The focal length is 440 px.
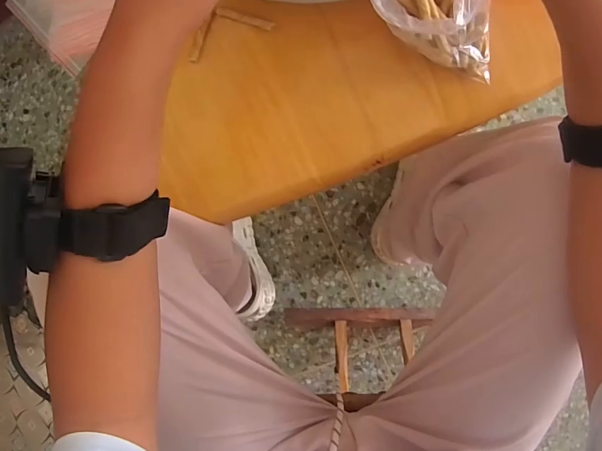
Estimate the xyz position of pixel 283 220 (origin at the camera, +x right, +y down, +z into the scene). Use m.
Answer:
(-0.031, -0.009, 0.768)

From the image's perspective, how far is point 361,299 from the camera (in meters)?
0.788

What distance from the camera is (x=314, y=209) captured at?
0.765 m

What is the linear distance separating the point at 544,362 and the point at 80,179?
317 mm

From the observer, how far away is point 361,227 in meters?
0.765

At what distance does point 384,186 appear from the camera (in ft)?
2.460

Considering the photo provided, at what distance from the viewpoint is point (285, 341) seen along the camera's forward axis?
2.652ft

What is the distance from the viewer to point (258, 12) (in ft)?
1.031

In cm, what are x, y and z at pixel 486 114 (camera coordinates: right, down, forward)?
(14.9, -9.3, 32.3)

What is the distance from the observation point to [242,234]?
0.705 m

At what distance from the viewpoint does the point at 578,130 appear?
0.189m

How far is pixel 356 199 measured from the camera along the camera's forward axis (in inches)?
29.76

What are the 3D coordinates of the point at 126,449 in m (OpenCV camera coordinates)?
(-0.098, 0.120, 0.202)
